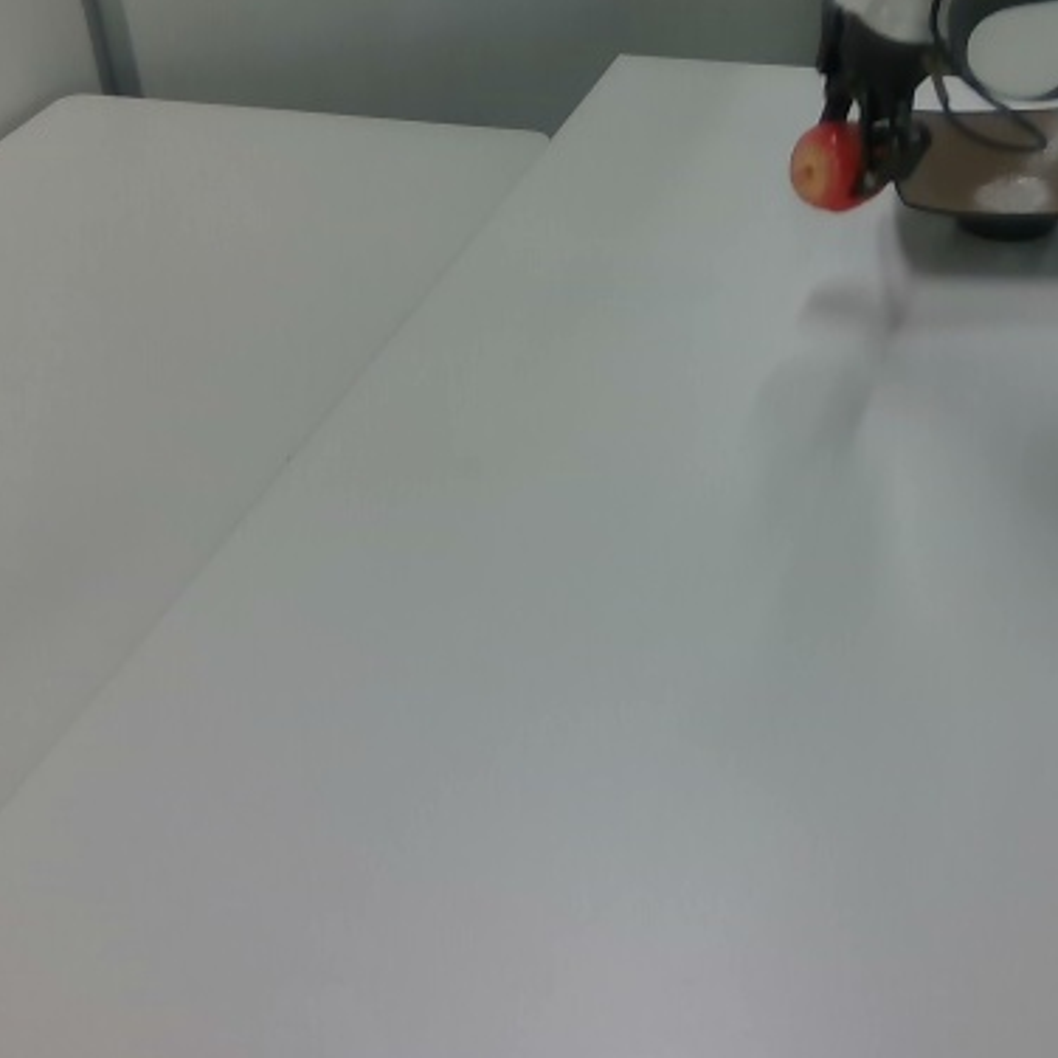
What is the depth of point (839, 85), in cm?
133.5
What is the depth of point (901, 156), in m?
1.29
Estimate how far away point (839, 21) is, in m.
1.33
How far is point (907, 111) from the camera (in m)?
1.28
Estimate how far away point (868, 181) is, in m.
1.35
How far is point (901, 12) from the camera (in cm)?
119.2
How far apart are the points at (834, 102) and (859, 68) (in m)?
0.11
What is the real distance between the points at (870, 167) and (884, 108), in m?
0.06
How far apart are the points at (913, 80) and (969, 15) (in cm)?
18.0
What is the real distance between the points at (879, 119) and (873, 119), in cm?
0.8
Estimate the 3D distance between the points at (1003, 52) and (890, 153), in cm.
22.4
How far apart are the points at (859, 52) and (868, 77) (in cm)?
2.1
